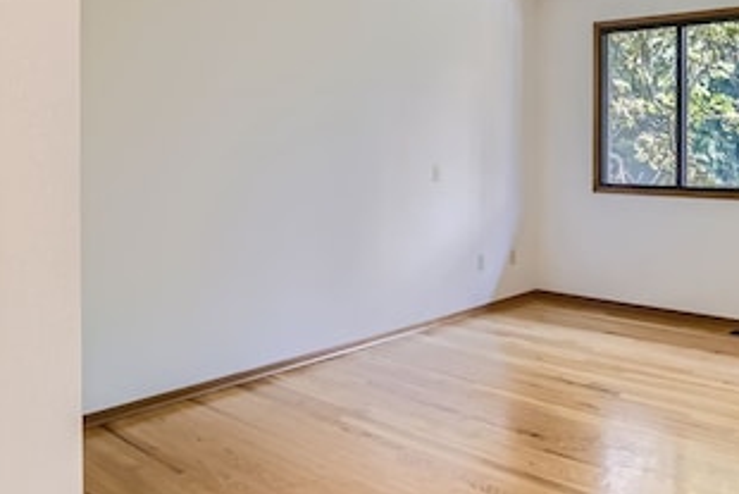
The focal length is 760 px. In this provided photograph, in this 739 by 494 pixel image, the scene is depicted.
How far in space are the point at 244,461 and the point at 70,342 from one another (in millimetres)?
1594

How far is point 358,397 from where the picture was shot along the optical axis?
364 centimetres

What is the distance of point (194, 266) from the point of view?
359cm

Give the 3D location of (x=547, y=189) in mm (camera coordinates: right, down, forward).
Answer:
(1377, -451, 5780)

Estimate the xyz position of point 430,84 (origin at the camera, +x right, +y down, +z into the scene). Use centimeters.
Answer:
(39, -105, 476)

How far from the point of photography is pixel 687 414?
3364 millimetres

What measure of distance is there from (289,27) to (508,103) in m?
2.18

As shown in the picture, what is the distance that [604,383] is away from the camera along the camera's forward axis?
3793mm

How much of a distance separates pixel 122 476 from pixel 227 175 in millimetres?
1421

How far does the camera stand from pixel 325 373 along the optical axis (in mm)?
4005

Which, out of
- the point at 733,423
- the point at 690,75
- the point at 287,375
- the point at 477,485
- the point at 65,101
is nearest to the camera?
the point at 65,101

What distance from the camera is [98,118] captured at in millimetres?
3168

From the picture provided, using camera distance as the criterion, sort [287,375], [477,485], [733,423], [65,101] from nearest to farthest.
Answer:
[65,101]
[477,485]
[733,423]
[287,375]

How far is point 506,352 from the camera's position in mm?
4358

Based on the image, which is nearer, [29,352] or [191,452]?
[29,352]

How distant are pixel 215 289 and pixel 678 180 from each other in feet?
10.6

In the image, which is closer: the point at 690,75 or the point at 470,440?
the point at 470,440

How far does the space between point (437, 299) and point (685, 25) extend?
2504mm

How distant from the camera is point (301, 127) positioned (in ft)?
13.1

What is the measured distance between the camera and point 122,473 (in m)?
2.88

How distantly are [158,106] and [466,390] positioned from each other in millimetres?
1944

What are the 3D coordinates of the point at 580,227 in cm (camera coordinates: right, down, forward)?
(158, -15, 560)

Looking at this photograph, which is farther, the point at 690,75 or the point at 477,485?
the point at 690,75
